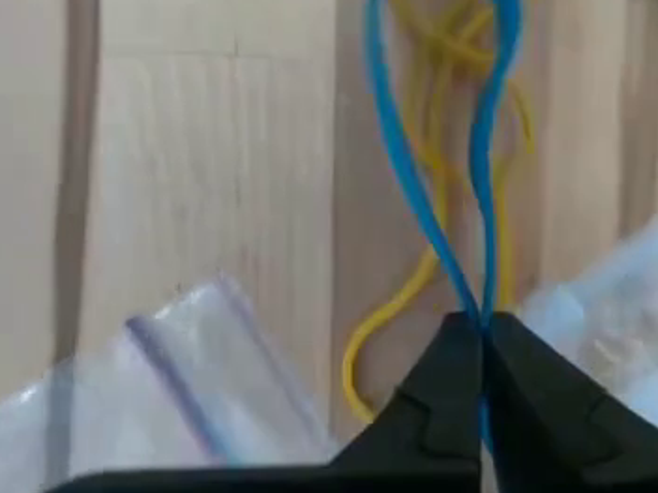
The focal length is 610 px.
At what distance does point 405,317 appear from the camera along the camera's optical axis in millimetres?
125

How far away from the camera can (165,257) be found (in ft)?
0.41

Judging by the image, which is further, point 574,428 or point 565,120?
point 565,120

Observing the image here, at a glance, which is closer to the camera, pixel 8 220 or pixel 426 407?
pixel 426 407

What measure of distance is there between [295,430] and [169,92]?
0.234 ft

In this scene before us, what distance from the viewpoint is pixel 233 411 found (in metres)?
0.13

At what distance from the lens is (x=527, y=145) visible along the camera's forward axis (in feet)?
0.40

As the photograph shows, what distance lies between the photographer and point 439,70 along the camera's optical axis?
0.12 meters

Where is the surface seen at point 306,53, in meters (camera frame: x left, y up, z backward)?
(0.004, 0.038, -0.121)

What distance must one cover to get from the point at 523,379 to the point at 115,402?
0.281 ft

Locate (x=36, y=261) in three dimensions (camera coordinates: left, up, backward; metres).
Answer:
(0.055, -0.003, -0.127)

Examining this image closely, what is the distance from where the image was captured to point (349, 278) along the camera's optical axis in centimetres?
12.5

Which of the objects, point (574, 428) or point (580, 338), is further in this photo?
point (580, 338)

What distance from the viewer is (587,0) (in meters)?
0.12

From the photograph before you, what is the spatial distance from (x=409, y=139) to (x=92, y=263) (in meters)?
0.07

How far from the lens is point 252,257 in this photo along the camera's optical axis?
0.12 m

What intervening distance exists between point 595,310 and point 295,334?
64 millimetres
